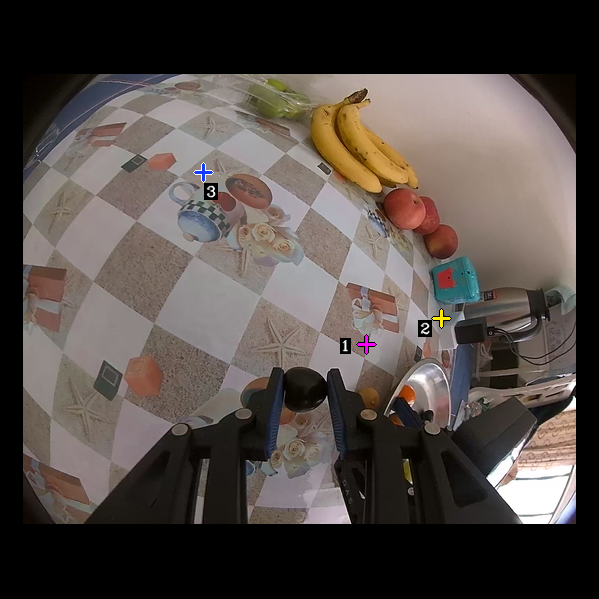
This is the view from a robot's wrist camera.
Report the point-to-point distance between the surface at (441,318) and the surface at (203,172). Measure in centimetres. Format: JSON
{"answer_cm": 46.2}
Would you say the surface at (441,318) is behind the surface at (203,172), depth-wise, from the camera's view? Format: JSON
{"answer": true}
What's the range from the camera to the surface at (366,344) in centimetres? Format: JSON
{"answer_cm": 23.6}
